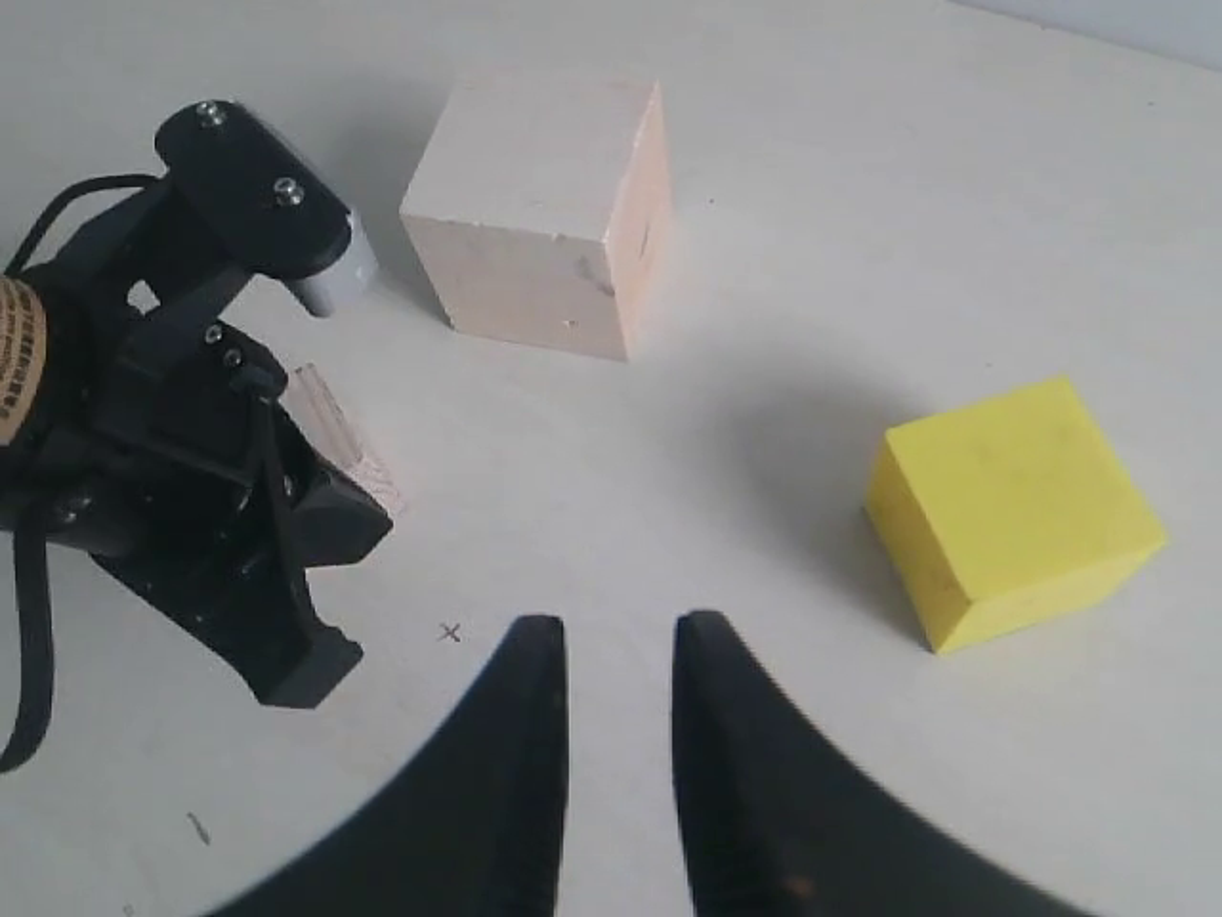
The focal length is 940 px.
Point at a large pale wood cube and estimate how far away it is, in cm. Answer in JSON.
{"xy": [537, 205], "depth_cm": 33.8}
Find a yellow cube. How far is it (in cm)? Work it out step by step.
Position in the image: (1003, 505)
Opposite edges: (889, 551), (1124, 471)
Apparent size = √((1124 − 889)² + (551 − 471)²) = 248 px
True size ≈ 7.8 cm
Distance = focal length × true size ÷ apparent size = 940 × 7.8 ÷ 248 = 29.6 cm
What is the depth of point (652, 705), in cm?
33.2
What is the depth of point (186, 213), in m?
0.23
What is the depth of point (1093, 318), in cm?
38.1
